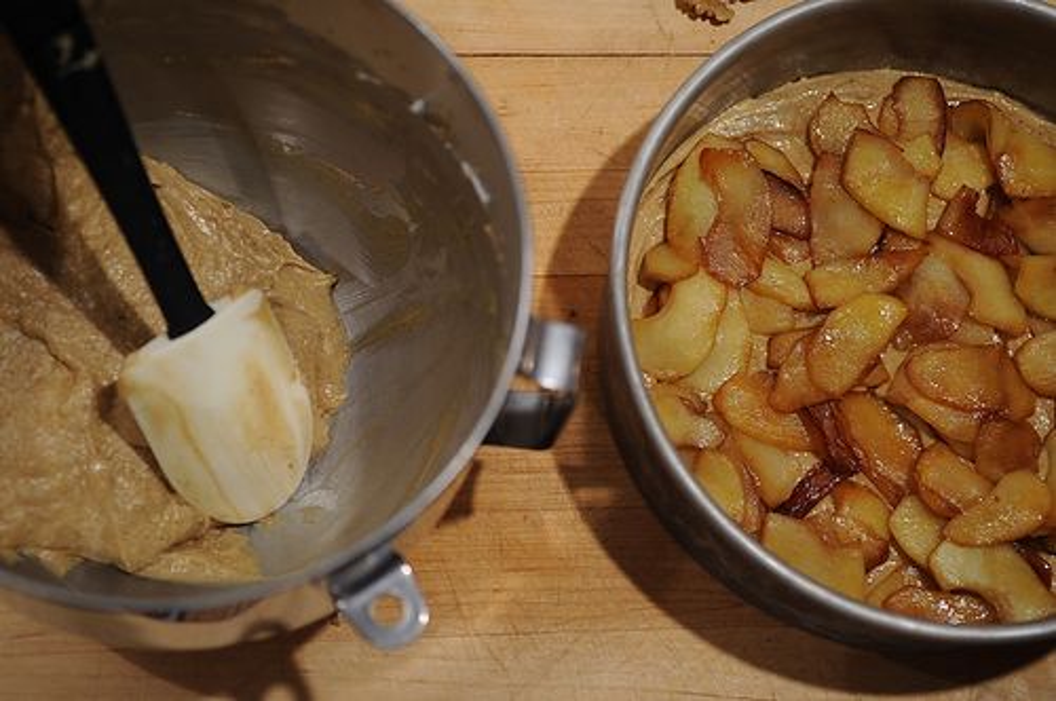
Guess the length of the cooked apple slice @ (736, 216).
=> Around 55 mm
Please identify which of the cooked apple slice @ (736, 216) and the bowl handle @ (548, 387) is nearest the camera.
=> The bowl handle
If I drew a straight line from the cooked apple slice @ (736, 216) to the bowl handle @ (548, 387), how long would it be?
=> Around 159 mm
